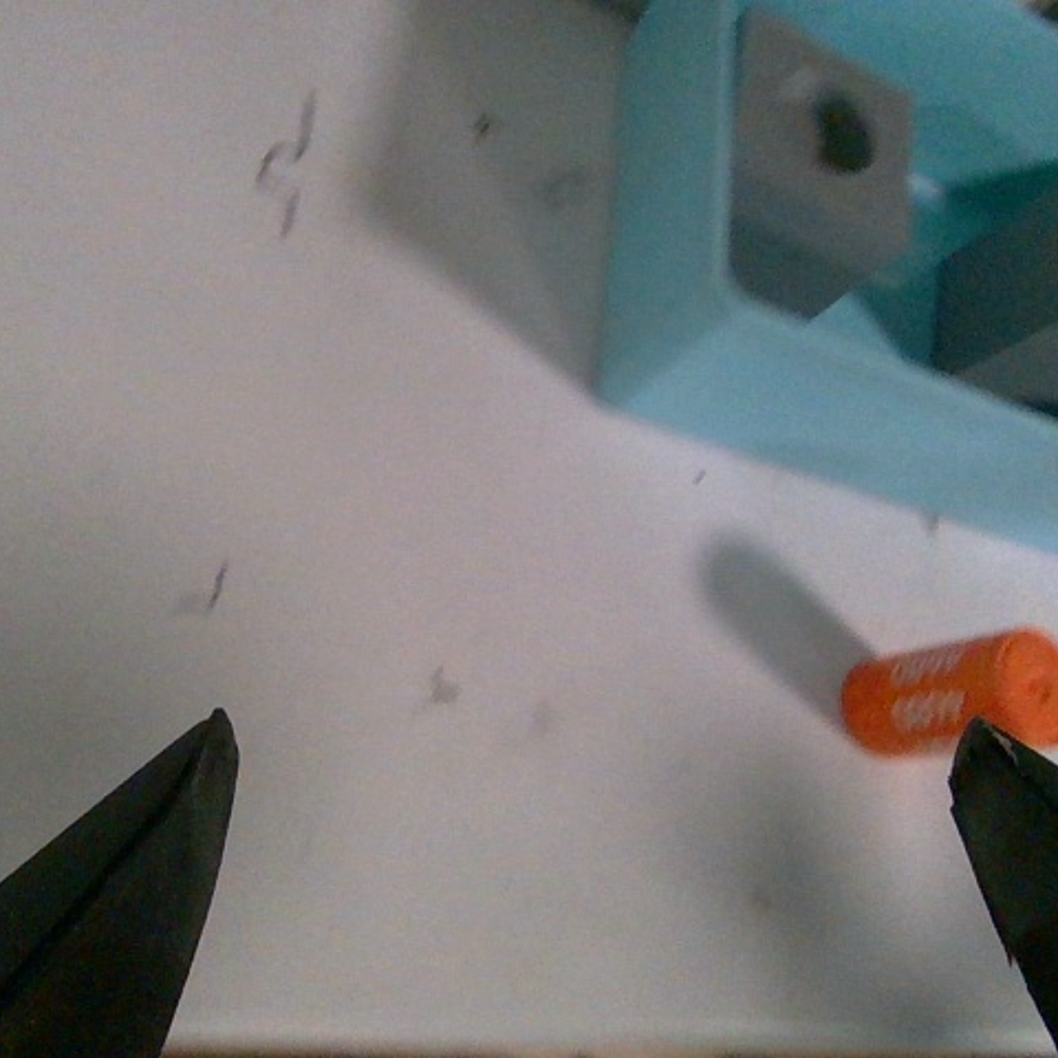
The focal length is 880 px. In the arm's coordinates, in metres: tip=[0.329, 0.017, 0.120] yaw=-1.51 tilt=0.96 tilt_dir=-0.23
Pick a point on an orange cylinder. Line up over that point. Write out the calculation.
Orange cylinder: at (907, 704)
Where the gripper would land: (253, 829)
Gap right in the picture ≈ 0.252 m
Gap up in the picture ≈ 0.058 m
Picture right, in the arm's axes = (cos(yaw), sin(yaw)) = (cos(-1.51), sin(-1.51)) = (0.061, -0.998)
Picture up, in the arm's axes = (-sin(yaw), cos(yaw)) = (0.998, 0.061)
Move = gap right × picture right + gap up × picture up = 0.252 × (0.061, -0.998) + 0.058 × (0.998, 0.061) = (0.073, -0.248) m
Target = tip + move = (0.329, 0.017) + (0.073, -0.248) = (0.402, -0.231) m
Distance to move = √(0.073² + (-0.248)²) = 0.259 m
Already lined up (within 0.02 m)? 0.259 ≥ 0.02, so no
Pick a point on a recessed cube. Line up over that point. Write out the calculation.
Recessed cube: at (818, 122)
Where the gripper would land: (253, 829)
Gap right in the picture ≈ 0.192 m
Gap up in the picture ≈ 0.300 m
Picture right, in the arm's axes = (cos(yaw), sin(yaw)) = (cos(-1.51), sin(-1.51)) = (0.061, -0.998)
Picture up, in the arm's axes = (-sin(yaw), cos(yaw)) = (0.998, 0.061)
Move = gap right × picture right + gap up × picture up = 0.192 × (0.061, -0.998) + 0.300 × (0.998, 0.061) = (0.311, -0.173) m
Target = tip + move = (0.329, 0.017) + (0.311, -0.173) = (0.640, -0.156) m
Distance to move = √(0.311² + (-0.173)²) = 0.356 m
Already lined up (within 0.02 m)? 0.356 ≥ 0.02, so no
